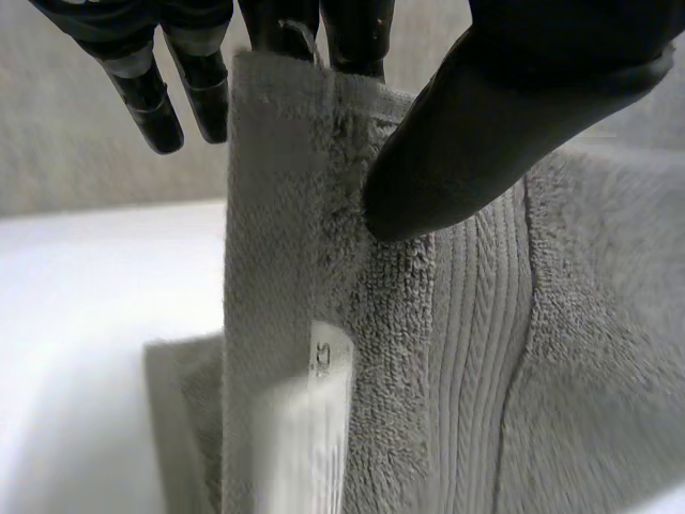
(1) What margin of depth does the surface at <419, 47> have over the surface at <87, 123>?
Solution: 148 mm
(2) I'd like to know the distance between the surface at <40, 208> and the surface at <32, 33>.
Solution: 229 mm
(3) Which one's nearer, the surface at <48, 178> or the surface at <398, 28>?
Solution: the surface at <48, 178>
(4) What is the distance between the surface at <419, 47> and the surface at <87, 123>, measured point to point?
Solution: 544 mm
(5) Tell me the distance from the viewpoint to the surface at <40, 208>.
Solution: 603 mm
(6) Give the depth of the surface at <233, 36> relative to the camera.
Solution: 611 mm
